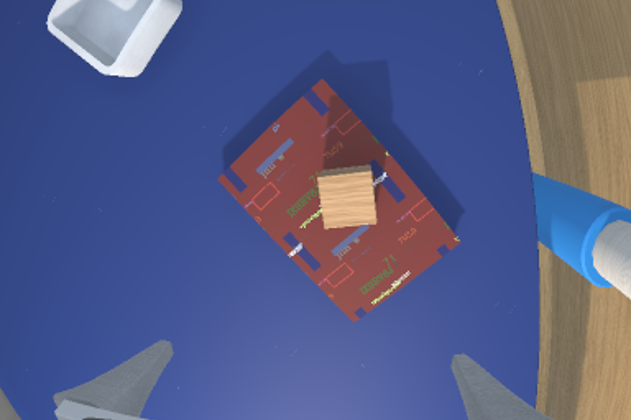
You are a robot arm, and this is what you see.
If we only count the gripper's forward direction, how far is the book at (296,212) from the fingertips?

approximately 8.8 inches

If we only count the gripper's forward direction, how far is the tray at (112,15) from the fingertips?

approximately 9.9 inches

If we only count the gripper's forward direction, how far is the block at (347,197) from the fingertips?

approximately 7.2 inches

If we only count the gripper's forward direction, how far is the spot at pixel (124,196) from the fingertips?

approximately 9.9 inches

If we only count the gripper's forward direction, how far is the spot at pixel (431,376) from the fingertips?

approximately 9.3 inches

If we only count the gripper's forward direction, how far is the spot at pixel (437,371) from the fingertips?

approximately 9.3 inches

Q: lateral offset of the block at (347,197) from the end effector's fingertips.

right: 0.5 inches

